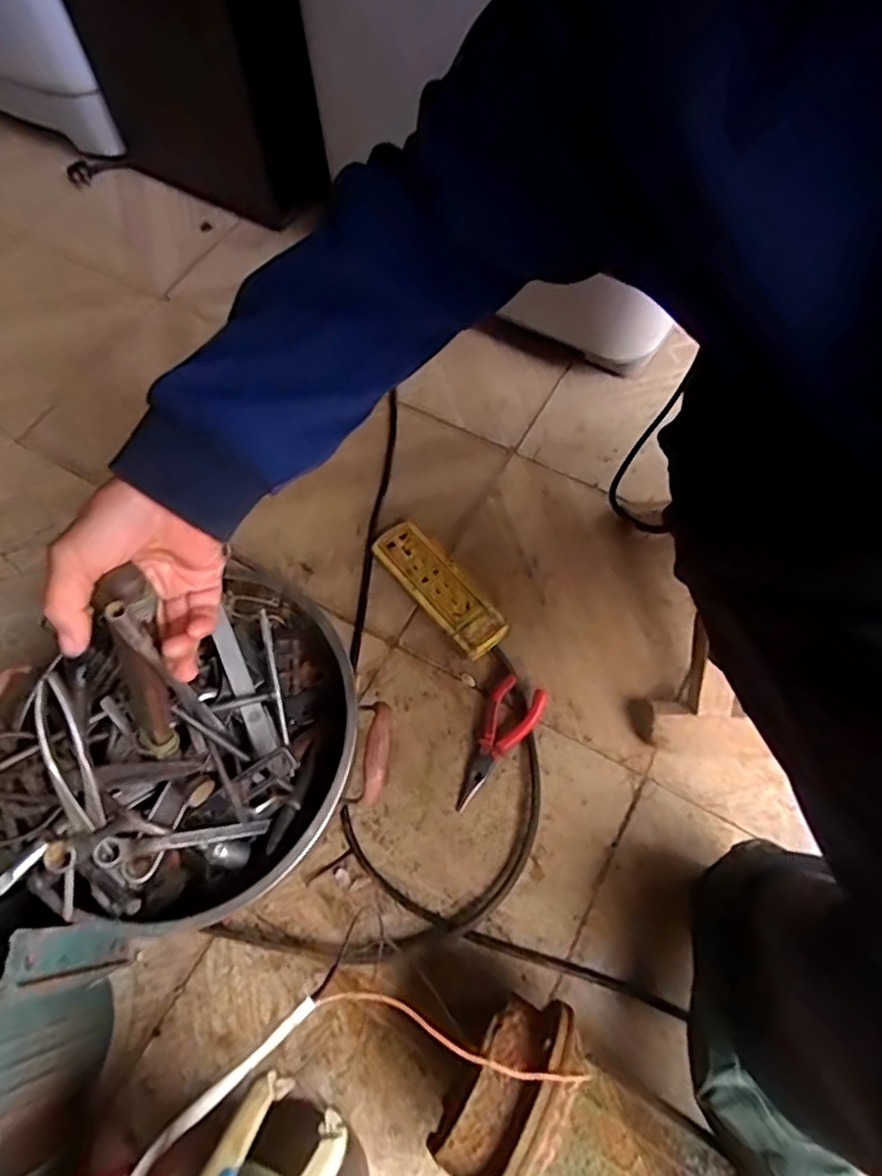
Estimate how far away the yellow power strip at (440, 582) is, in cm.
75.0
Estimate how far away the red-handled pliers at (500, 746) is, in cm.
67.6
